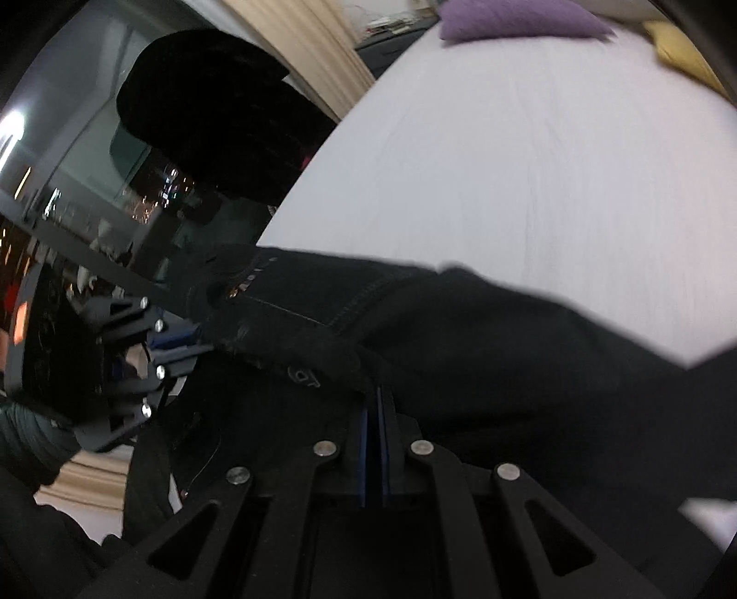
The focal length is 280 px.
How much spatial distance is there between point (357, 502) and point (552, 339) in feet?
0.390

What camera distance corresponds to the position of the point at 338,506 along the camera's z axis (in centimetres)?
6.8

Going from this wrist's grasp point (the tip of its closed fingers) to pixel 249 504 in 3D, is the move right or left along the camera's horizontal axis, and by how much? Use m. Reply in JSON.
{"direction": "left", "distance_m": 0.033}

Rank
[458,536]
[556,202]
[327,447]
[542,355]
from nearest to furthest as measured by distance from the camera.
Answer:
[458,536] < [327,447] < [542,355] < [556,202]

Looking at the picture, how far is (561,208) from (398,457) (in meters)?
0.214

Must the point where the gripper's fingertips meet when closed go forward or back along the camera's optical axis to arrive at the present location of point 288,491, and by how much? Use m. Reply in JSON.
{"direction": "back", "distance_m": 0.068}

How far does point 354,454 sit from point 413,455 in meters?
0.019

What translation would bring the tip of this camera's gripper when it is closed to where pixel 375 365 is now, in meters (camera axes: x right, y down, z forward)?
(0.002, -0.015, 0.003)

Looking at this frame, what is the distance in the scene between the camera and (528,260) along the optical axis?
168 millimetres

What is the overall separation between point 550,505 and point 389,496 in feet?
0.150

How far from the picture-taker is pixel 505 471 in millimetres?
68

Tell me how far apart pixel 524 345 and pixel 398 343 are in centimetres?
6.4

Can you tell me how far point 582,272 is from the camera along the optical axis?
147 mm

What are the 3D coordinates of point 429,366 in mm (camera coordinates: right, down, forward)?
(28, 22, 132)

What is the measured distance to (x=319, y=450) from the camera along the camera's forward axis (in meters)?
0.080

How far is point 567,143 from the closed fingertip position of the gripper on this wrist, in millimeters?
293

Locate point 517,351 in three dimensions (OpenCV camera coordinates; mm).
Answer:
(72, 16, 124)

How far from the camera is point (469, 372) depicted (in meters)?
0.127

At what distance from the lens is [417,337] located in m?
0.137

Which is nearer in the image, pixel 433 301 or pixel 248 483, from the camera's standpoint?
pixel 248 483

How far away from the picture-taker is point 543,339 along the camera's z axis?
0.405ft

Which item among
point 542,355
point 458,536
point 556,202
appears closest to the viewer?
point 458,536

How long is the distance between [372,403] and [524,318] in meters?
0.089

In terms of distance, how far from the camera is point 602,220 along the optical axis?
15.2 centimetres

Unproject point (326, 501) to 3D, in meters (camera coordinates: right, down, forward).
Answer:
(-0.012, 0.052, 0.068)

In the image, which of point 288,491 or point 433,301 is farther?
point 433,301

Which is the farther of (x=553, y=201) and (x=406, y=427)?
(x=553, y=201)
